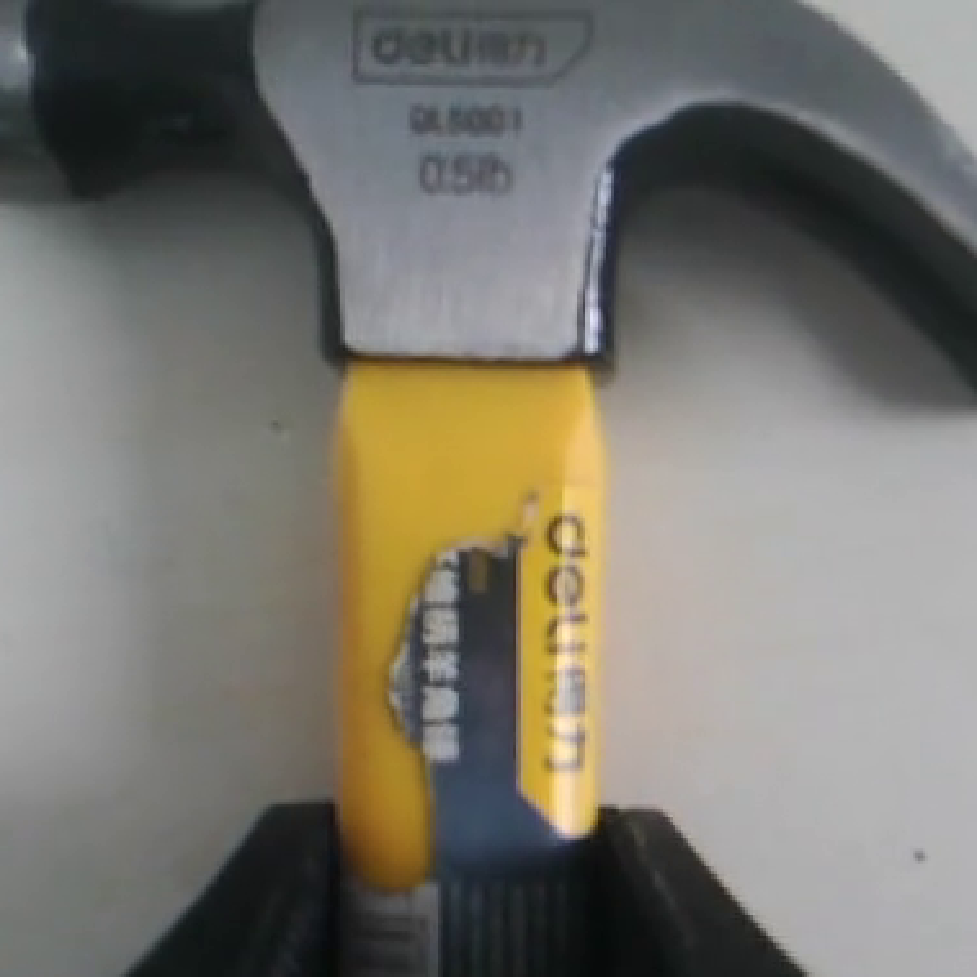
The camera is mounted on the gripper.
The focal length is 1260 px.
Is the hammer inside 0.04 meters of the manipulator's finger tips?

No

